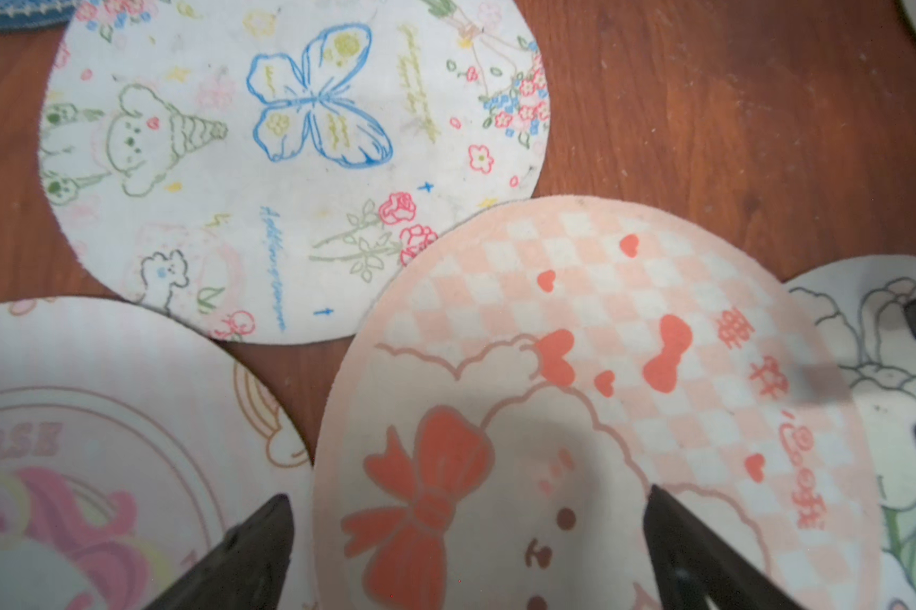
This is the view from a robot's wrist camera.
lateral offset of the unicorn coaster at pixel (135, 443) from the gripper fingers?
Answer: Left by 10.1 cm.
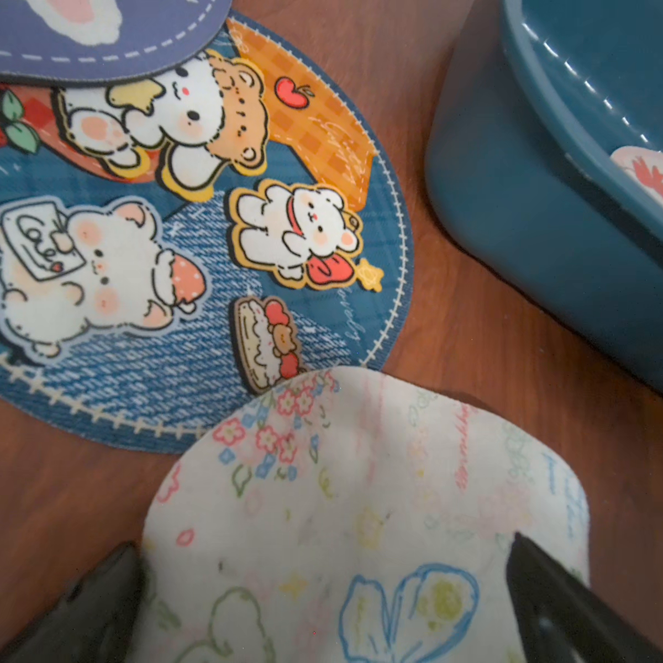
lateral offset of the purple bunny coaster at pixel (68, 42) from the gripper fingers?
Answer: Left by 8.6 cm.
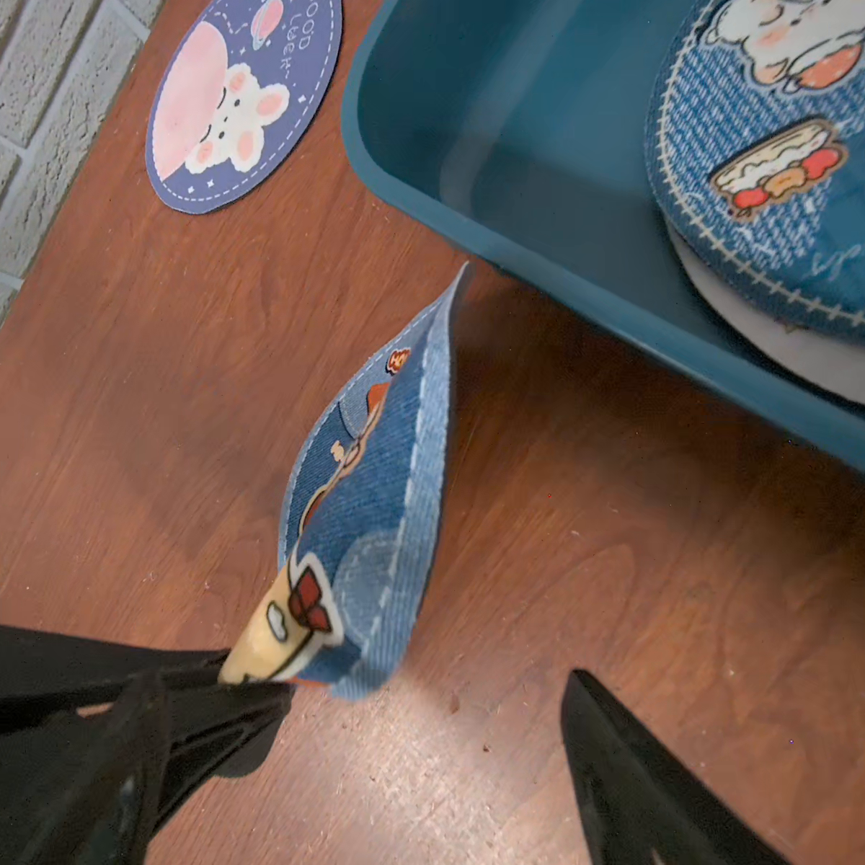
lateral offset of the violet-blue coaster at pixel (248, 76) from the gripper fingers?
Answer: Left by 8.4 cm.
